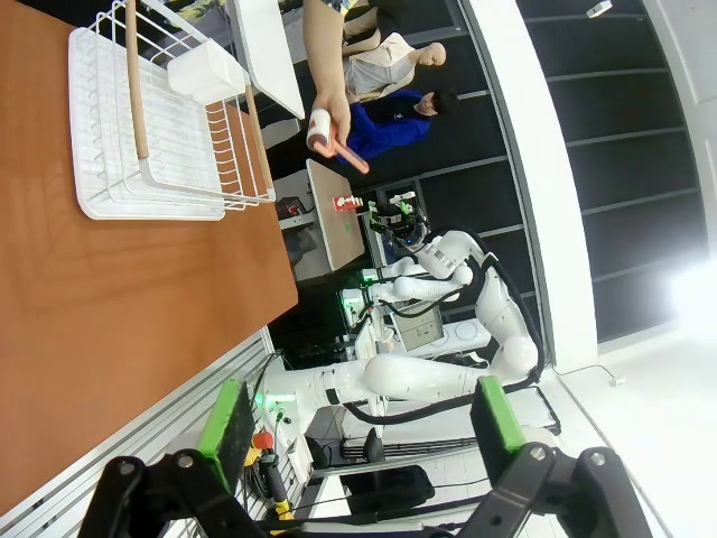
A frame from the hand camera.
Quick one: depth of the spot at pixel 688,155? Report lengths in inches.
124.7 in

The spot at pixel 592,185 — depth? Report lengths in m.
3.414 m

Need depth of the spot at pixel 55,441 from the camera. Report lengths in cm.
31.8 cm

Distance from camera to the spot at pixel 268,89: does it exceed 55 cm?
yes

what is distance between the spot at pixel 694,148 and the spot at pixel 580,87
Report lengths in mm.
1505 mm

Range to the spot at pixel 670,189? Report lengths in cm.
328.8 cm

